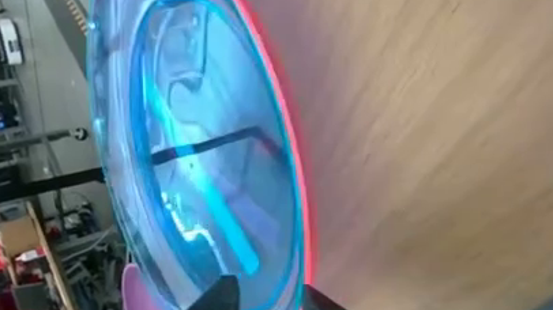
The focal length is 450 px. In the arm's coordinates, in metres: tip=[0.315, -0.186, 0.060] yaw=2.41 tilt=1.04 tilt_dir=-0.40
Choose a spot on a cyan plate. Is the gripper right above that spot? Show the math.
Cyan plate: at (191, 173)
Spot straight below the gripper: (340, 255)
Offset right in the picture ≈ -0.073 m
Offset up in the picture ≈ -0.009 m (as if seen from straight overhead; perspective puts the point's pixel above the landing spot)
Picture right, in the arm's axes = (cos(yaw), sin(yaw)) = (cos(2.41), sin(2.41)) = (-0.744, 0.668)
Picture up, in the arm's axes = (-sin(yaw), cos(yaw)) = (-0.668, -0.744)
Move = offset right · picture right + offset up · picture up = -0.073 · (-0.744, 0.668) + (-0.009) · (-0.668, -0.744) = (0.060, -0.042) m
New position = tip + move = (0.315, -0.186) + (0.060, -0.042) = (0.375, -0.228) m
Distance to move = √(0.060² + (-0.042)²) = 0.073 m
Lined up (within 0.02 m)? 0.073 ≥ 0.02, so no
